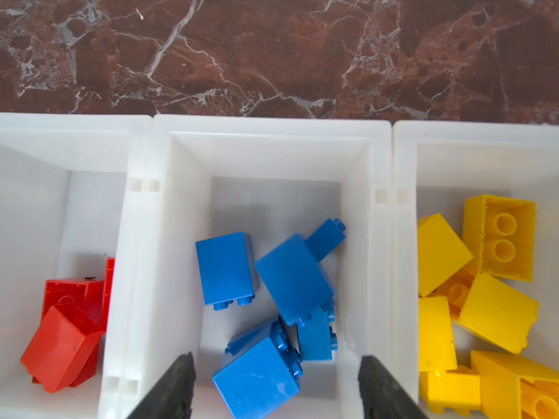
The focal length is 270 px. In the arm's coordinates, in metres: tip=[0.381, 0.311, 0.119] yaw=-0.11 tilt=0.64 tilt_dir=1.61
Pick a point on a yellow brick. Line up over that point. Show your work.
Yellow brick: at (529, 397)
Spot straight below the gripper: (282, 326)
Offset right in the image ≈ 0.132 m
Offset up in the image ≈ -0.034 m
Image right, in the arm's axes = (cos(yaw), sin(yaw)) = (cos(-0.11), sin(-0.11)) = (0.994, -0.110)
Image up, in the arm's axes = (-sin(yaw), cos(yaw)) = (0.110, 0.994)
Move = offset right × image right + offset up × image up = 0.132 × (0.994, -0.110) + (-0.034) × (0.110, 0.994) = (0.127, -0.048) m
Target = tip + move = (0.381, 0.311) + (0.127, -0.048) = (0.508, 0.263) m
Length of the move = √(0.127² + (-0.048)²) = 0.136 m
Lined up already (within 0.02 m)? 0.136 ≥ 0.02, so no
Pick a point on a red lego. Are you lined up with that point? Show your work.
Red lego: at (62, 347)
Spot straight below the gripper: (282, 326)
Offset right in the image ≈ -0.136 m
Offset up in the image ≈ -0.015 m
Image right, in the arm's axes = (cos(yaw), sin(yaw)) = (cos(-0.11), sin(-0.11)) = (0.994, -0.110)
Image up, in the arm's axes = (-sin(yaw), cos(yaw)) = (0.110, 0.994)
Move = offset right × image right + offset up × image up = -0.136 × (0.994, -0.110) + (-0.015) × (0.110, 0.994) = (-0.137, 0.000) m
Target = tip + move = (0.381, 0.311) + (-0.137, 0.000) = (0.244, 0.311) m
Length of the move = √((-0.137)² + 0.000²) = 0.137 m
Lined up (within 0.02 m)? 0.137 ≥ 0.02, so no
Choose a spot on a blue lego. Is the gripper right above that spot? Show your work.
Blue lego: at (225, 254)
Spot straight below the gripper: (282, 326)
Offset right in the image ≈ -0.037 m
Offset up in the image ≈ 0.038 m
Image right, in the arm's axes = (cos(yaw), sin(yaw)) = (cos(-0.11), sin(-0.11)) = (0.994, -0.110)
Image up, in the arm's axes = (-sin(yaw), cos(yaw)) = (0.110, 0.994)
Move = offset right × image right + offset up × image up = -0.037 × (0.994, -0.110) + 0.038 × (0.110, 0.994) = (-0.033, 0.042) m
Target = tip + move = (0.381, 0.311) + (-0.033, 0.042) = (0.348, 0.353) m
Length of the move = √((-0.033)² + 0.042²) = 0.053 m
Lined up (within 0.02 m)? 0.053 ≥ 0.02, so no
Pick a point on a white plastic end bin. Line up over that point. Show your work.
White plastic end bin: at (54, 192)
Spot straight below the gripper: (282, 326)
Offset right in the image ≈ -0.178 m
Offset up in the image ≈ 0.084 m
Image right, in the arm's axes = (cos(yaw), sin(yaw)) = (cos(-0.11), sin(-0.11)) = (0.994, -0.110)
Image up, in the arm's axes = (-sin(yaw), cos(yaw)) = (0.110, 0.994)
Move = offset right × image right + offset up × image up = -0.178 × (0.994, -0.110) + 0.084 × (0.110, 0.994) = (-0.168, 0.103) m
Target = tip + move = (0.381, 0.311) + (-0.168, 0.103) = (0.213, 0.414) m
Length of the move = √((-0.168)² + 0.103²) = 0.197 m
Lined up already (within 0.02 m)? 0.197 ≥ 0.02, so no
